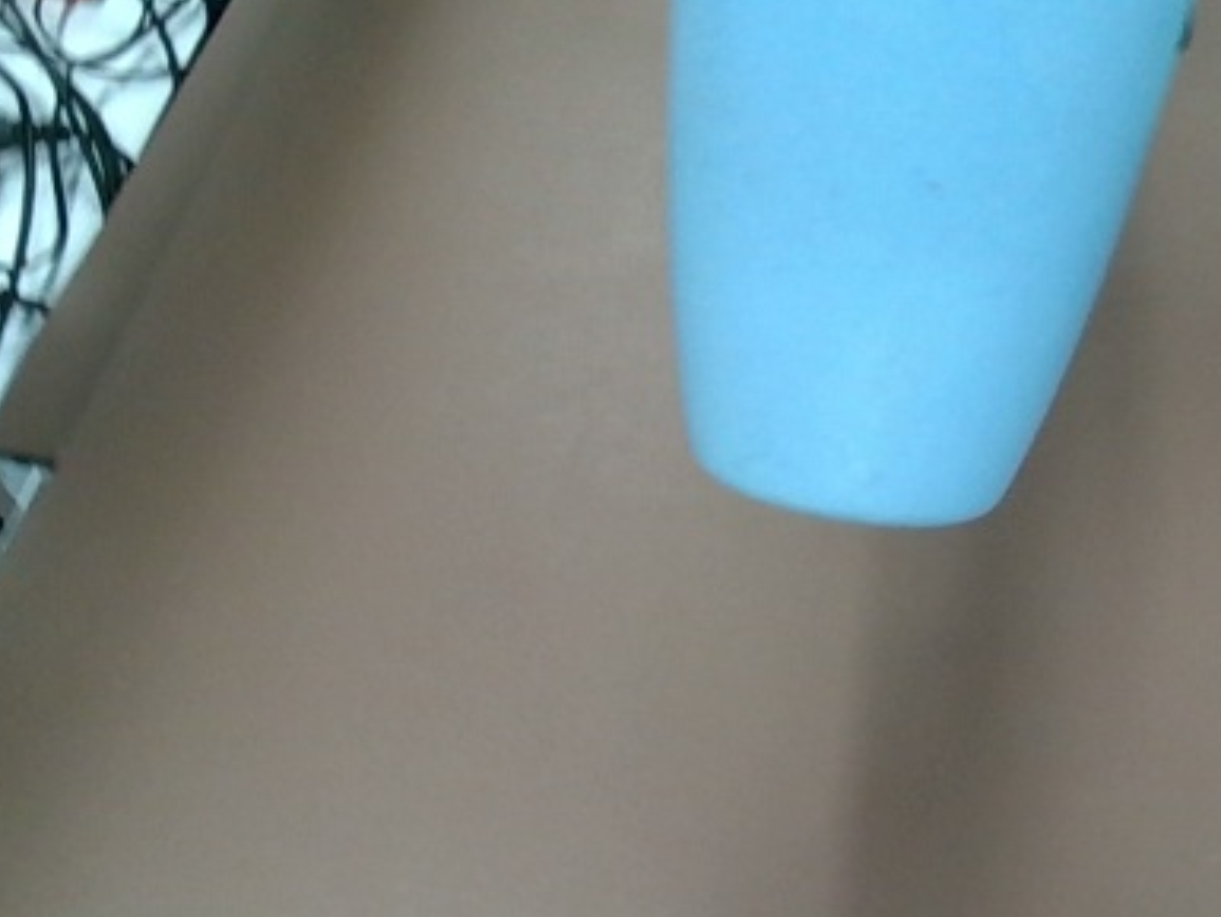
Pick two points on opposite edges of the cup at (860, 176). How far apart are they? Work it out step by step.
Actual span ≈ 6.3 cm
Edges: (670, 176), (1136, 176)
Span in pixels = 1136 - 670 = 466 px
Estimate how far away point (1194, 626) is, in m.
0.643
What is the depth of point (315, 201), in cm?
72.3
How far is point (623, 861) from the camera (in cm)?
55.4
